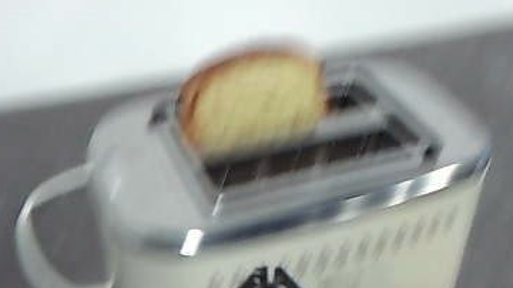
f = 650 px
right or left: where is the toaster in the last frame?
right
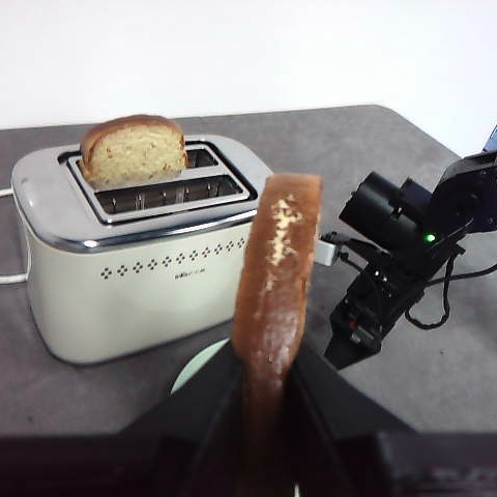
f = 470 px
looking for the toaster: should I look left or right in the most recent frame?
left
